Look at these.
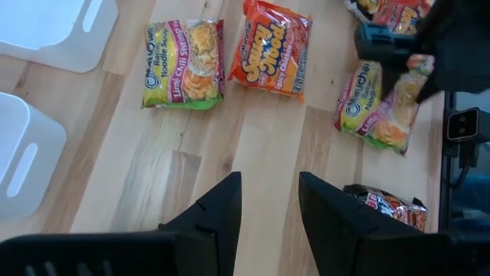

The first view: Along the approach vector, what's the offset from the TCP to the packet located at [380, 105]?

Approx. 23.9 centimetres.

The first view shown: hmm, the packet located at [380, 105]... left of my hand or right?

Right.

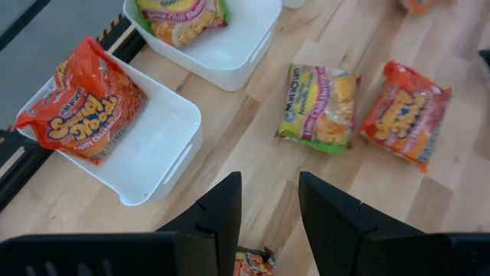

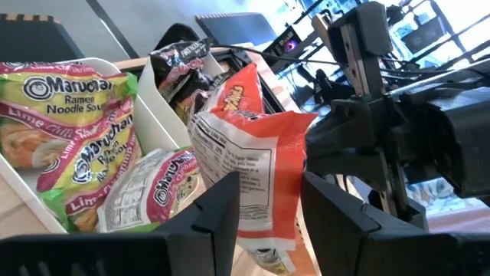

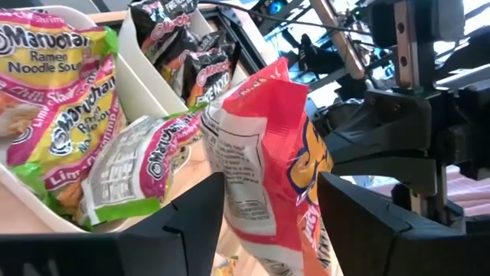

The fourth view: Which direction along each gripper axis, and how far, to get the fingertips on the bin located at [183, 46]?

Left: 9.3 centimetres, up: 6.1 centimetres, forward: 24.6 centimetres.

